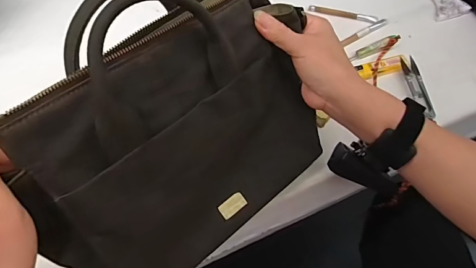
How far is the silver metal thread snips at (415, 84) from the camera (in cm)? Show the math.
Edge pixels: (403, 55), (429, 118)
Physical size ≈ 9.0 cm
Apparent size = √((429 - 403)² + (118 - 55)²) = 68 px
Focal length ≈ 360 px
Distance = focal length · physical size / apparent size = 360 · 9.0 / 68 = 47.6 cm
